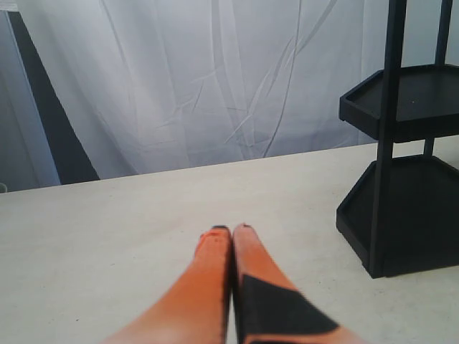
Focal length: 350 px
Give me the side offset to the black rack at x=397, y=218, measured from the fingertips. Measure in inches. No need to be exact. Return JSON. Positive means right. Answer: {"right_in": 8}
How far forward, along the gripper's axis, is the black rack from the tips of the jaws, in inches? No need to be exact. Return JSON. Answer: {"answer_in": 12}
